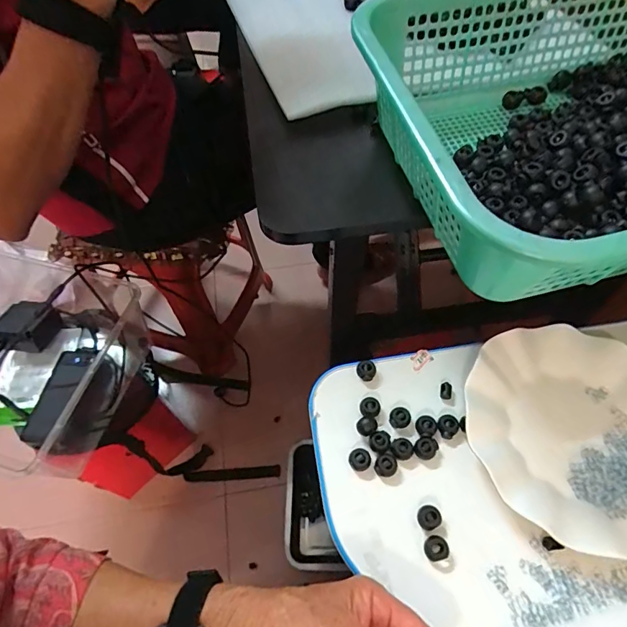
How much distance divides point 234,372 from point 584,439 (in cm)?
85.5

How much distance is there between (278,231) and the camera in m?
0.365

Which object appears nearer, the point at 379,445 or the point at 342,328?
the point at 379,445

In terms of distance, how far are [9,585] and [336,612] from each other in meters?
0.227

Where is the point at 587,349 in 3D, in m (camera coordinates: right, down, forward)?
(0.249, 0.033, 0.397)

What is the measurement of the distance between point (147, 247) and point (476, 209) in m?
0.636

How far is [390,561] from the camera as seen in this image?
326 mm

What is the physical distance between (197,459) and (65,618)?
725 mm

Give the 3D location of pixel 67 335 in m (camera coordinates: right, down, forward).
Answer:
(-0.454, 0.040, 0.804)

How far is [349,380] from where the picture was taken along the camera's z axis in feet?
1.316

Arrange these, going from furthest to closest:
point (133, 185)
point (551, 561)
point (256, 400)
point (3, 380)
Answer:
1. point (256, 400)
2. point (3, 380)
3. point (133, 185)
4. point (551, 561)

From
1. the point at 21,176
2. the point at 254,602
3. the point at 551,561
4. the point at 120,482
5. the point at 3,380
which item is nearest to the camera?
the point at 254,602

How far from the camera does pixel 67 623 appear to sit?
293 millimetres

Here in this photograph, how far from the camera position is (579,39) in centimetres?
43.5

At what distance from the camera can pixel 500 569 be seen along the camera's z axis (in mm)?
321

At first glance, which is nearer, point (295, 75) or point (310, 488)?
point (295, 75)

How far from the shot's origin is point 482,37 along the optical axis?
0.410 meters

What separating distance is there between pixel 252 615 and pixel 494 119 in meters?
0.465

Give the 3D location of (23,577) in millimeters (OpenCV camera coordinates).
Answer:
(-201, 183, 303)

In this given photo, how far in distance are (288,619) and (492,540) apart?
0.542ft

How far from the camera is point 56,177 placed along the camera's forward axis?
16.18 inches

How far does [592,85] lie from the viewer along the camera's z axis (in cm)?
43.2

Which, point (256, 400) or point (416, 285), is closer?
point (416, 285)
